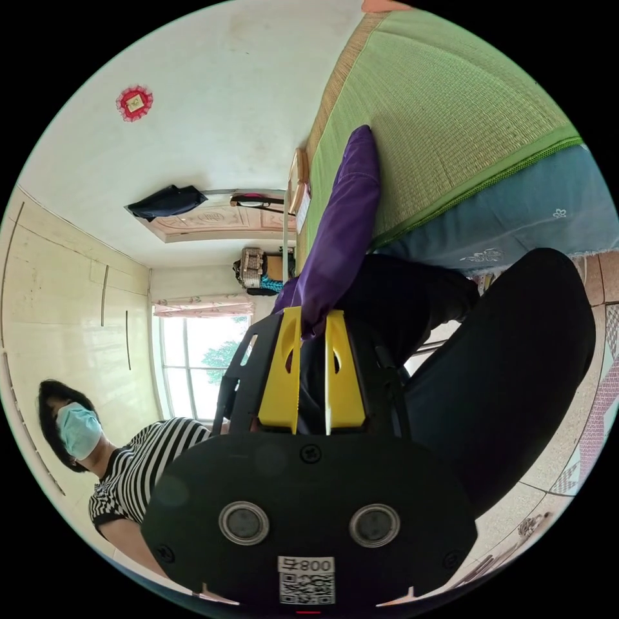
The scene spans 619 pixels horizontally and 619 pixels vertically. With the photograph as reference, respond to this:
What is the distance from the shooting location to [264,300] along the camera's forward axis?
309.3cm

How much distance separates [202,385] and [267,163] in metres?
3.74

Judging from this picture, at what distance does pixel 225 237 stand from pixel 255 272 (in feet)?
2.05

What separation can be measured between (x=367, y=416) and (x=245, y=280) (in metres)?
2.62

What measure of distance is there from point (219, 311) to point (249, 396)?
3.22 m

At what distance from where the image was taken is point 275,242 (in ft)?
7.71

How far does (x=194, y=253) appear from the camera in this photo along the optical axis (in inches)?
93.71

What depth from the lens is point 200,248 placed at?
227.3 cm

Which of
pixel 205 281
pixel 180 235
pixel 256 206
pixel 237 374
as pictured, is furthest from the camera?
pixel 205 281

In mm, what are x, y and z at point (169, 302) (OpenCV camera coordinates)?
(-2580, -212, 2657)

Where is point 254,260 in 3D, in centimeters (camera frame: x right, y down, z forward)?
(-81.2, -75.2, 239.4)

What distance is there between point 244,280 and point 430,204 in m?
2.56

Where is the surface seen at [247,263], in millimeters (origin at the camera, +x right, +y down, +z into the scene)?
(-908, -713, 2371)

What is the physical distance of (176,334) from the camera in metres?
2.94

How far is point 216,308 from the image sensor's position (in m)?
2.89

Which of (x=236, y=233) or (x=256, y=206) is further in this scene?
(x=236, y=233)

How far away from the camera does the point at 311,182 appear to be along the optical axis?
2.647ft

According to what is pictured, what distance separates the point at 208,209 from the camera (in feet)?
4.84

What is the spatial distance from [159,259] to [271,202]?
2452 millimetres

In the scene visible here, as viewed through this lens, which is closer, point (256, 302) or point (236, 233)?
point (236, 233)

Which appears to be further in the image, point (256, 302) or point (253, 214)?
point (256, 302)

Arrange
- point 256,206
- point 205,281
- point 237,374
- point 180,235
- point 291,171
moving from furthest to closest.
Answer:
1. point 205,281
2. point 180,235
3. point 256,206
4. point 291,171
5. point 237,374

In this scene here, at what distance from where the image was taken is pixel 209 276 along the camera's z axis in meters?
2.88
